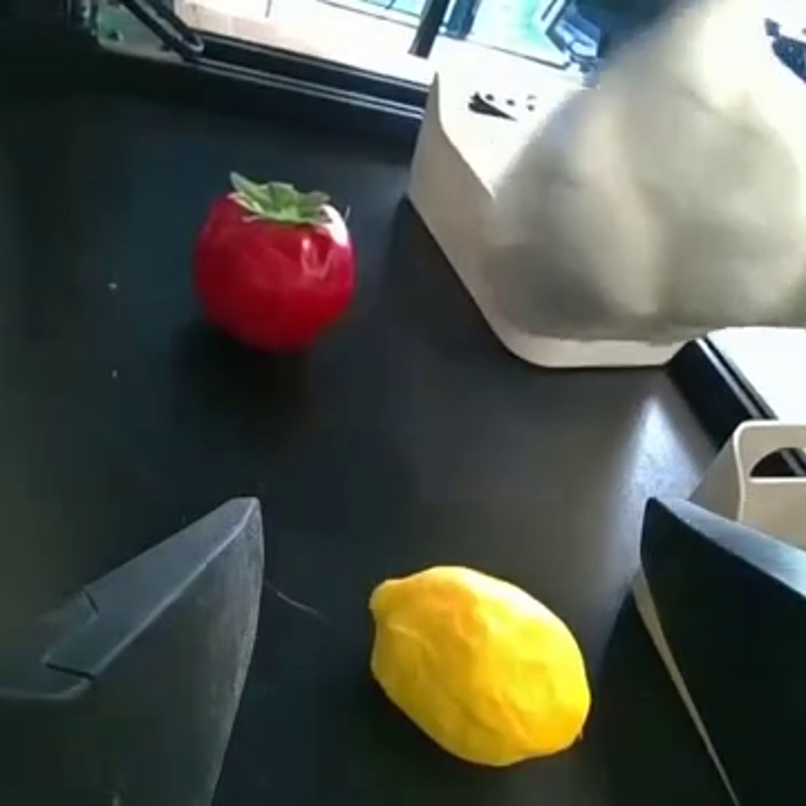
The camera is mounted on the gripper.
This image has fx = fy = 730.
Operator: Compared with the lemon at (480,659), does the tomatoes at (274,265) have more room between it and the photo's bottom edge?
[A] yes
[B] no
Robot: [A]
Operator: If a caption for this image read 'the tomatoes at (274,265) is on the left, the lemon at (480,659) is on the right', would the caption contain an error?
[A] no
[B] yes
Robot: [A]
